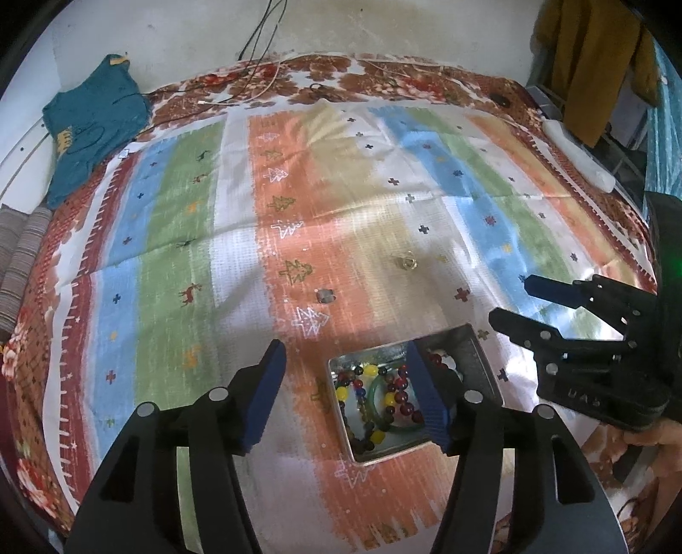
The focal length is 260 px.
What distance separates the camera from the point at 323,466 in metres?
0.200

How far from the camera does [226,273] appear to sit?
299 millimetres

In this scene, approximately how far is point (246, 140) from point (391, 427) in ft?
1.814

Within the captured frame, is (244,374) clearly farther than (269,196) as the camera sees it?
No

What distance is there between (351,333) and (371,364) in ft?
0.150

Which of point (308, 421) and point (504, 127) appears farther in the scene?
point (504, 127)

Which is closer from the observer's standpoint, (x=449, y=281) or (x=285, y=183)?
(x=449, y=281)

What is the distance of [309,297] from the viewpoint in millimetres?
302

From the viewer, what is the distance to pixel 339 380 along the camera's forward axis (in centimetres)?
24.6

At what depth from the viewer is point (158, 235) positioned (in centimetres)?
32.4

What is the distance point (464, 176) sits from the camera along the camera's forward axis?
444 mm

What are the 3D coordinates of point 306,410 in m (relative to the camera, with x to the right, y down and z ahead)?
(-0.038, 0.126, 0.230)

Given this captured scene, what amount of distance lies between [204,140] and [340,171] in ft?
1.094

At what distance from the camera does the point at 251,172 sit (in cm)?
40.7

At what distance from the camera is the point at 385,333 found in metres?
0.287

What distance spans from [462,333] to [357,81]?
32.45 inches

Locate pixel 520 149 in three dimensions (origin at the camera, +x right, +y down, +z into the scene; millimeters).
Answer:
(548, -413, 608)

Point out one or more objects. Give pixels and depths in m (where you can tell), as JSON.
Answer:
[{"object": "teal garment", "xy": [92, 124]}, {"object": "yellow-beaded bracelet", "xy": [375, 435]}, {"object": "small silver ring", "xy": [326, 295]}, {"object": "green bangle", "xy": [377, 396]}, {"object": "open metal tin", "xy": [478, 354], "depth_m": 0.218}]
